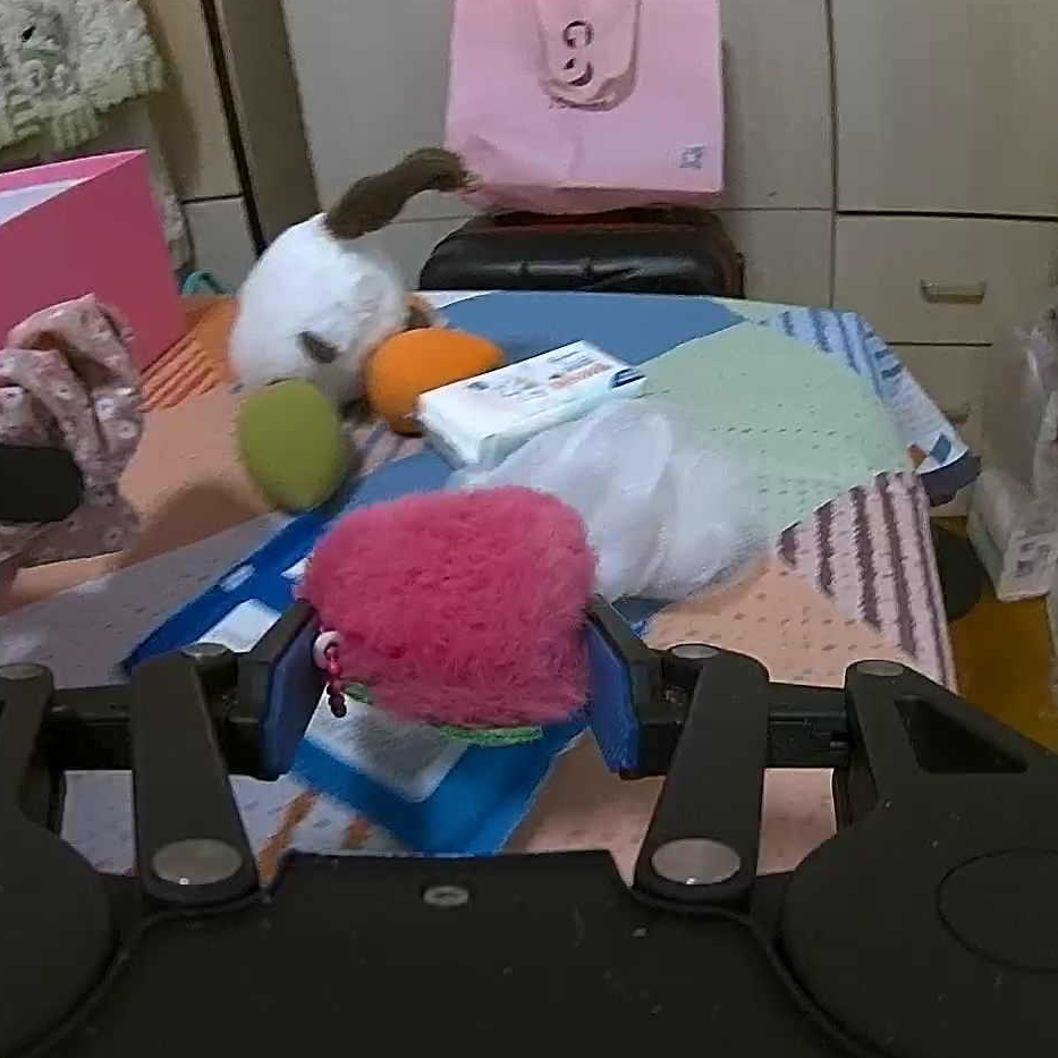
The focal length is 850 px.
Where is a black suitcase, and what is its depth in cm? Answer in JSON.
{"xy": [682, 253], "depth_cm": 86.0}
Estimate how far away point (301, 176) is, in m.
1.275
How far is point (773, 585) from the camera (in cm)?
23.3
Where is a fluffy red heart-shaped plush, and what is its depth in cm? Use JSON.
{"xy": [455, 601], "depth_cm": 12.6}
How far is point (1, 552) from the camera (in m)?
0.181
